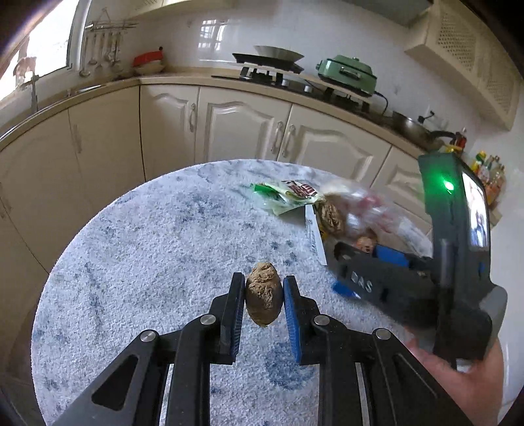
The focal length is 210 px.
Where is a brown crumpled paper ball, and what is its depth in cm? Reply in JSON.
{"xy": [264, 301], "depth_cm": 10.5}
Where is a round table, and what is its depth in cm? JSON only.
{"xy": [147, 262], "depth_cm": 17.3}
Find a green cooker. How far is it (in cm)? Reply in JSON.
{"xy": [347, 74], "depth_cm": 58.3}
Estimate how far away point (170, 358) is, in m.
0.062
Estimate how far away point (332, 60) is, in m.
0.588
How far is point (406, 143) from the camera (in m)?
0.590
